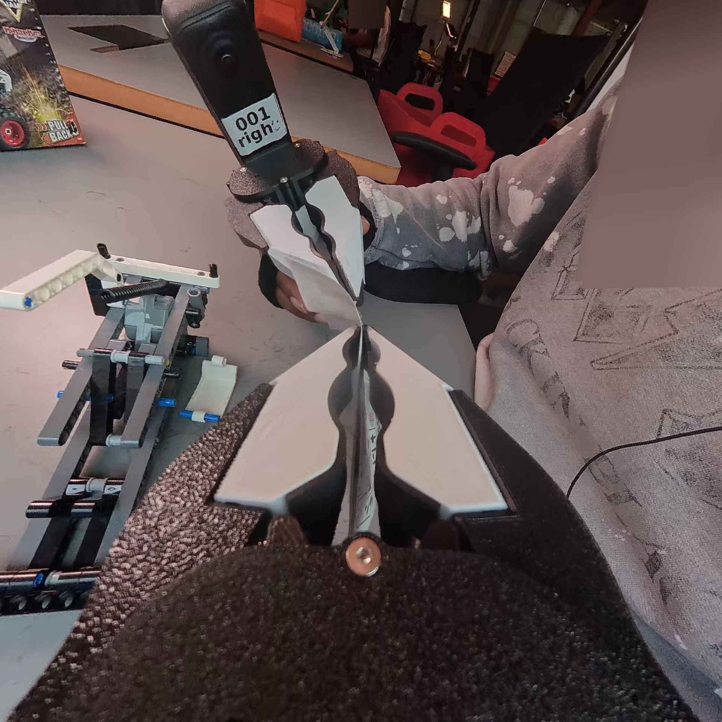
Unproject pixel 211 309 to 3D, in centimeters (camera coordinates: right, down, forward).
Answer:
(-13.5, -4.7, 27.4)

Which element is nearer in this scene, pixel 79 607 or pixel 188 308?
pixel 79 607

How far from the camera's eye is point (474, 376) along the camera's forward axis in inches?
12.16

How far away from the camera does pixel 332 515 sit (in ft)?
0.595

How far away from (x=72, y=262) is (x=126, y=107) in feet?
1.906

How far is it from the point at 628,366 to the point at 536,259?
0.454 ft

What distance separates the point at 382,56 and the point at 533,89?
9.437ft

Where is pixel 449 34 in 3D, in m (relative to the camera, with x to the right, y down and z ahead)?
(1.147, -4.212, 3.906)

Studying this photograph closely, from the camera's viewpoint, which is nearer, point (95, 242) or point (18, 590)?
point (18, 590)

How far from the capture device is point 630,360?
18.6 centimetres

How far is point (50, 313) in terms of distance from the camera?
228 mm

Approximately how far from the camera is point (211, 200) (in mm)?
395

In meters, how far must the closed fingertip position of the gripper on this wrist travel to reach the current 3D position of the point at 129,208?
0.352

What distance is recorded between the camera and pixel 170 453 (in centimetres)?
18.7

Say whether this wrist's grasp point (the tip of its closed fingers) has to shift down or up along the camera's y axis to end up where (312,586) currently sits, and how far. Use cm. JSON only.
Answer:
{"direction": "down", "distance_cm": 5.0}

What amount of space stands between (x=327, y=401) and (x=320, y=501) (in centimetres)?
2.9

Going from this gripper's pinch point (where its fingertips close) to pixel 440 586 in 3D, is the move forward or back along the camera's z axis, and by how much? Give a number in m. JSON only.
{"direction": "back", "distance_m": 0.105}

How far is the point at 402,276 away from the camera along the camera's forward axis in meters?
0.363

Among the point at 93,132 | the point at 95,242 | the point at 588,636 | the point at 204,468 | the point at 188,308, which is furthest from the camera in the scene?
the point at 93,132

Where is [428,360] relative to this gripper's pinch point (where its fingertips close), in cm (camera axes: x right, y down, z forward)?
(6.8, 1.4, 15.3)

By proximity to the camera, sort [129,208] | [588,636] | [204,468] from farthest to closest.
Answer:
[129,208], [204,468], [588,636]

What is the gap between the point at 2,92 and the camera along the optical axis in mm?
317

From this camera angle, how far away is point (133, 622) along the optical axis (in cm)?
4.4

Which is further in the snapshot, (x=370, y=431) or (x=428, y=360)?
(x=428, y=360)

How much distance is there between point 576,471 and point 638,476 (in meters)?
0.037

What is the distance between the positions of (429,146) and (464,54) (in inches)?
183.05

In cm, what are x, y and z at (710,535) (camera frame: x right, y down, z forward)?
(17.2, 8.6, 14.9)
